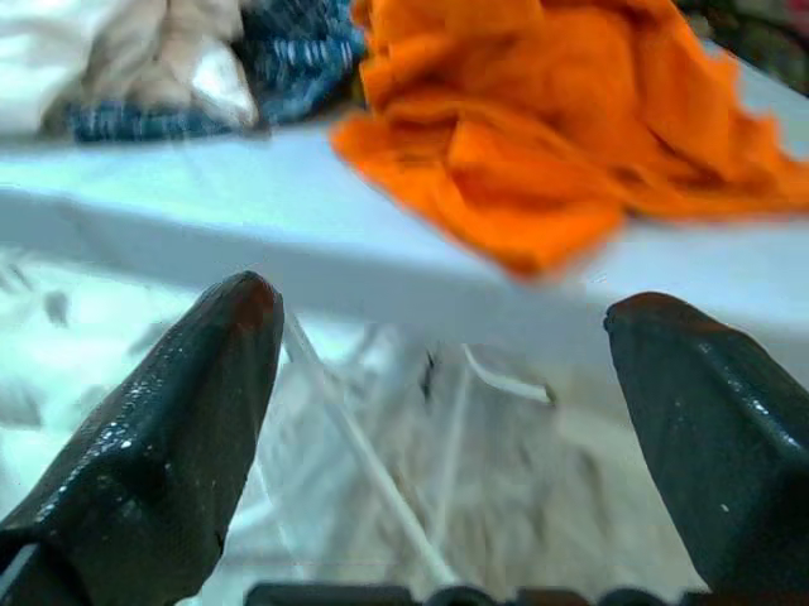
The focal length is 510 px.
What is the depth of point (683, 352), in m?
0.07
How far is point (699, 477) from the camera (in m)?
0.07
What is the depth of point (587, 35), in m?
0.23
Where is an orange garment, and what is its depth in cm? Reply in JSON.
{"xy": [558, 140], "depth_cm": 23.4}
